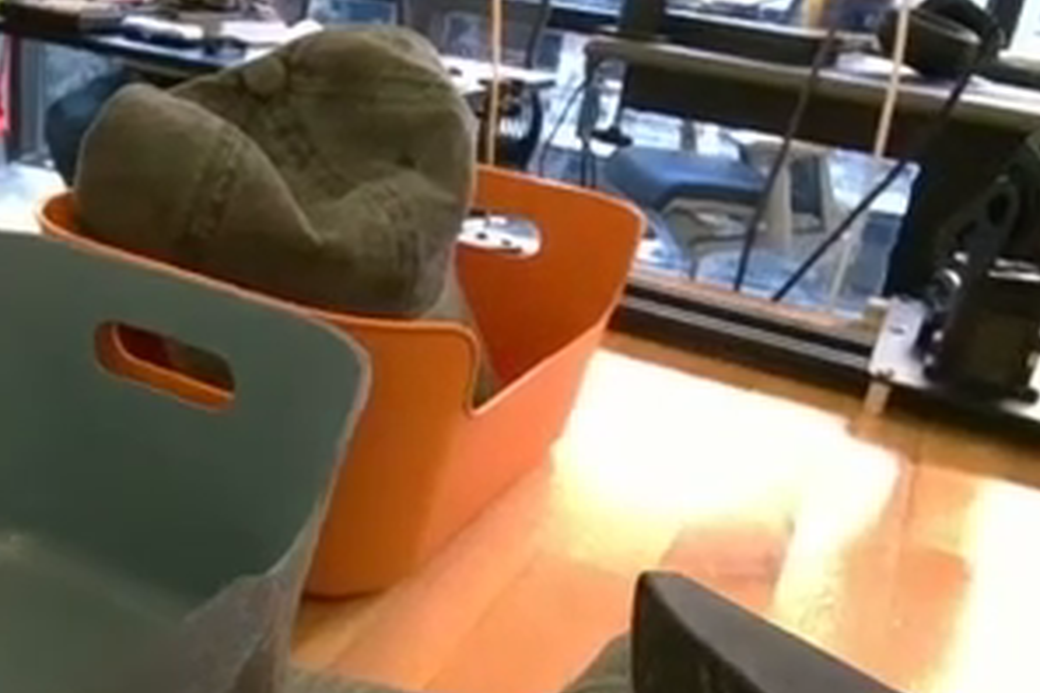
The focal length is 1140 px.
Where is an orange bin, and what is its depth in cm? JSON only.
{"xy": [442, 453], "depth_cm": 41.9}
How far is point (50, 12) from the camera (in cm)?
242.9
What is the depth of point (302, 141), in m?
0.472
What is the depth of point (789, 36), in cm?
115.6
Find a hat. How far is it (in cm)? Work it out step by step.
Location: (271, 176)
Edges: (78, 180), (470, 180)
Size in pixels = 470 - 78 = 392 px
Physical size ≈ 16.4 cm
Depth = focal length · physical size / size in pixels = 1140 · 16.4 / 392 = 47.7 cm
